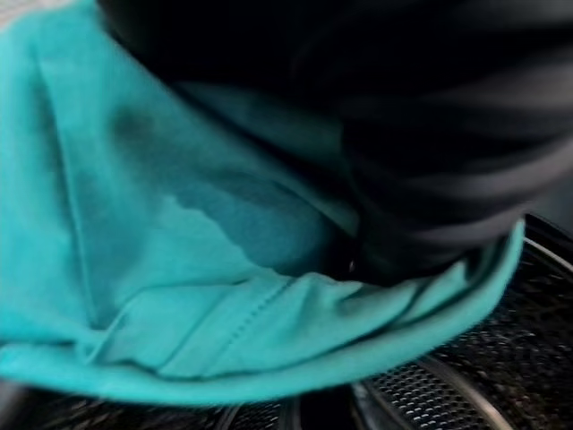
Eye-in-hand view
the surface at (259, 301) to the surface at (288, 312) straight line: 8 millimetres.
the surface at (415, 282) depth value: 70 millimetres.
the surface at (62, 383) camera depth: 66 millimetres.
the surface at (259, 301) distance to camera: 70 millimetres.
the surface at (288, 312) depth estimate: 68 millimetres.
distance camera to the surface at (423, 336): 66 millimetres.
